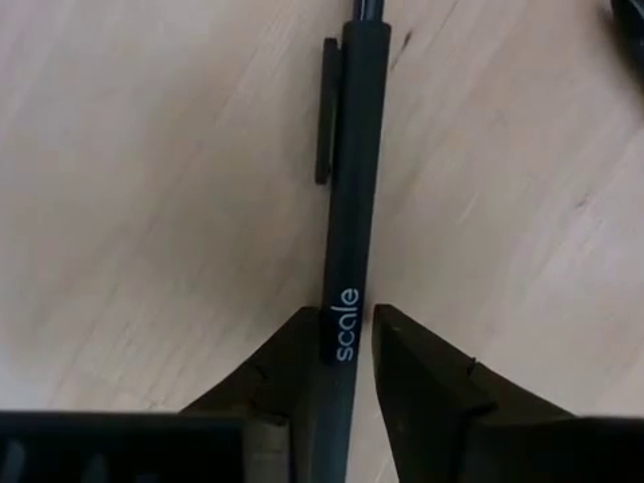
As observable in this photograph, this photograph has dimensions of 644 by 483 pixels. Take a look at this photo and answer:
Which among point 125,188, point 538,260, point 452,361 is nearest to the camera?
point 452,361

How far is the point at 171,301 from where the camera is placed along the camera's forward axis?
0.333 ft

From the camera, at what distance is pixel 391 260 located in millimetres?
113

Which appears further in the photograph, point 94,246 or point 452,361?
point 94,246

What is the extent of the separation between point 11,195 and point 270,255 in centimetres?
5.7

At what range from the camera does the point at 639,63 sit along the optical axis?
0.371ft

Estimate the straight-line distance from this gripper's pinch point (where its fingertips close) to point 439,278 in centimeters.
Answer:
3.0

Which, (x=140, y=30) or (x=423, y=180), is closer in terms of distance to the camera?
(x=140, y=30)

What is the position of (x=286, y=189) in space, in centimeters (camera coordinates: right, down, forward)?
(-0.8, -1.2, 10.2)

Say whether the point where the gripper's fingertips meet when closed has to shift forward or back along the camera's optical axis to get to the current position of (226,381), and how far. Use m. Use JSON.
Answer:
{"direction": "back", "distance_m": 0.046}

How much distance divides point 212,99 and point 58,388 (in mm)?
77

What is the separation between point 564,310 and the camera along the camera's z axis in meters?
0.13

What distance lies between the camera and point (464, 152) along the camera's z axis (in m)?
0.11

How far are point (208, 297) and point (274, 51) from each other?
0.06 meters

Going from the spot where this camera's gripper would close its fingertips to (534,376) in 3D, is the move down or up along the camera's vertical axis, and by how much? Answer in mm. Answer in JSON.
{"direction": "down", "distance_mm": 21}

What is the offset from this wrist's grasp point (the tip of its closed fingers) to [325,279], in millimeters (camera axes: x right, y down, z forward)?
(-4, -11, -5)

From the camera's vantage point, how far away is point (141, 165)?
9.3cm

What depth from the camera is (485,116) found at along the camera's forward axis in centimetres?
10.9

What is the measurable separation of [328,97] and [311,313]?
47 millimetres

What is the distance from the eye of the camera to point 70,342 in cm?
9.8

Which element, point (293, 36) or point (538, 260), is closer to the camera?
point (293, 36)

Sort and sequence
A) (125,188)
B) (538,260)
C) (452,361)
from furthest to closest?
(538,260), (125,188), (452,361)

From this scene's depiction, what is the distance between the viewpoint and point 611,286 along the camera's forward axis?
0.13 meters

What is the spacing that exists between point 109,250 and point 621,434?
0.310 feet

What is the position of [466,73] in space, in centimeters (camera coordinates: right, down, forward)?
(3.4, -4.0, 10.5)

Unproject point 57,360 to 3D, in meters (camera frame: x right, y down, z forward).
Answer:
(-0.063, 0.028, 0.098)
